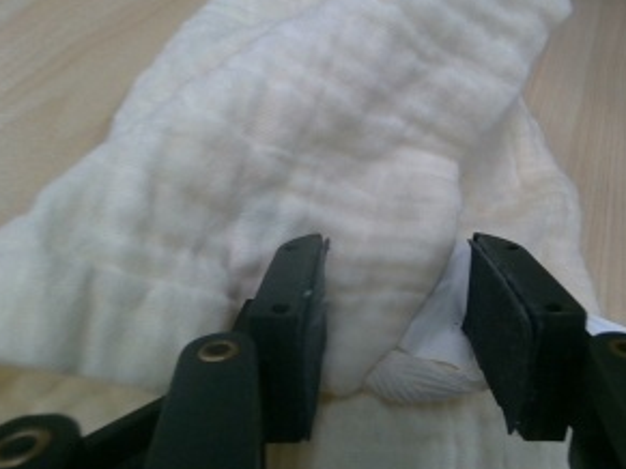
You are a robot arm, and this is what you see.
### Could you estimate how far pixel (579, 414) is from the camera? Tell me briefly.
Pixel (579, 414) sits about 2.6 inches away.

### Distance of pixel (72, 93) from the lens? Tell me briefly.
About 5.7 inches from the camera.

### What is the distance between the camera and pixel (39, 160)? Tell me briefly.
About 5.2 inches from the camera.

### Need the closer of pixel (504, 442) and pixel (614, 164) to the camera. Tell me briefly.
Pixel (504, 442) is closer.

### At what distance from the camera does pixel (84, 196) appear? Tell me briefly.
Roughly 3.9 inches from the viewpoint.

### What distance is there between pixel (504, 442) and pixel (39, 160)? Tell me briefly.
The distance is about 5.6 inches.

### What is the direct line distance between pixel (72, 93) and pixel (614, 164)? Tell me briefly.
About 7.2 inches, straight-line.

